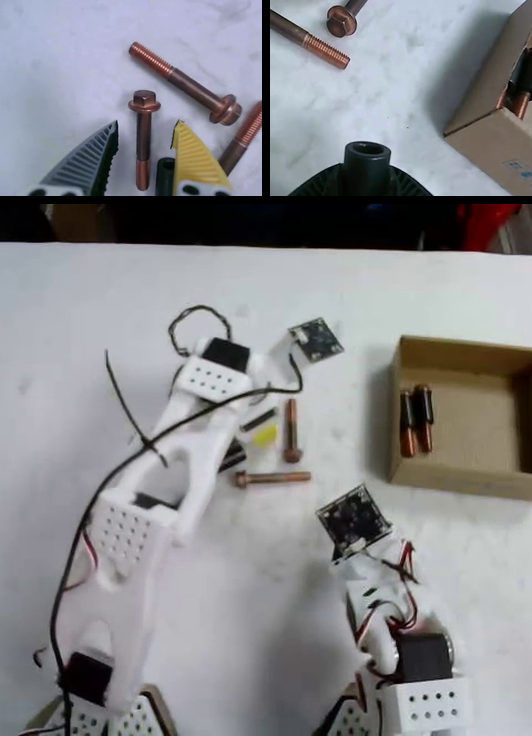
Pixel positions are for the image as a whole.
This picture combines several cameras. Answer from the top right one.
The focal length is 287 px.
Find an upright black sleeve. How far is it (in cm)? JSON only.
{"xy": [364, 160], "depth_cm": 11.1}
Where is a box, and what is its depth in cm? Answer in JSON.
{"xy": [495, 141], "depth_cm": 15.7}
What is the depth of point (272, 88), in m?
0.159
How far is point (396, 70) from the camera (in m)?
0.190
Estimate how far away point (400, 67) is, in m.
0.192
